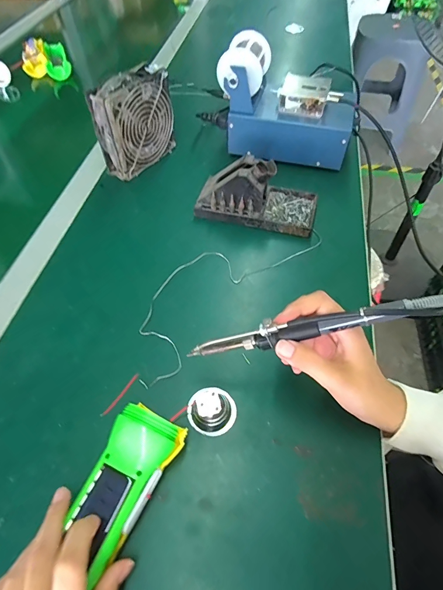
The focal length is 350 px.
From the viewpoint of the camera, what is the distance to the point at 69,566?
200 mm

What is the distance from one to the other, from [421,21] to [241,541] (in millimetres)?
982

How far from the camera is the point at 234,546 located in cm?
27.5

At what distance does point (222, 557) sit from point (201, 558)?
0.02 meters

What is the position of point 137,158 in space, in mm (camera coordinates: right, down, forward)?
(-128, -207, 530)

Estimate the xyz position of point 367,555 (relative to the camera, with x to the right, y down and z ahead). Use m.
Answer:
(0.112, 0.200, 0.269)

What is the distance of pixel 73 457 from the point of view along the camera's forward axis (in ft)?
1.01

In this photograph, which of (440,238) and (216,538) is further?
(440,238)

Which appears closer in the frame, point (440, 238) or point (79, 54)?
point (79, 54)

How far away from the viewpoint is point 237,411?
1.091 ft

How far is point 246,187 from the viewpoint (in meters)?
0.44

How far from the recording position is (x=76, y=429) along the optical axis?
323 millimetres

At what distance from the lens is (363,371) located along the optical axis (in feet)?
0.92

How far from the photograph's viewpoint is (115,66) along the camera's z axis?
1670 mm

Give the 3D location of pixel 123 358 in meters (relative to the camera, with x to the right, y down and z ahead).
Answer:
(-0.103, 0.066, 0.365)

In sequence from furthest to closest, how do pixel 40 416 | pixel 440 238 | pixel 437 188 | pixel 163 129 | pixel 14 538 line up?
pixel 437 188 > pixel 440 238 > pixel 163 129 > pixel 40 416 > pixel 14 538

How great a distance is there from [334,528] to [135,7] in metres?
2.27

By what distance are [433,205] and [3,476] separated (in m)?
1.83

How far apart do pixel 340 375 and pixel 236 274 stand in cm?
19.4

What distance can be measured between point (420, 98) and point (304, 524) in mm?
2075

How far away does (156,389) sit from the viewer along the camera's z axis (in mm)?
345

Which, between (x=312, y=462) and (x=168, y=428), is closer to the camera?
(x=168, y=428)

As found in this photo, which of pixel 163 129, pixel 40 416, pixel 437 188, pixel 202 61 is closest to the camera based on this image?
pixel 40 416
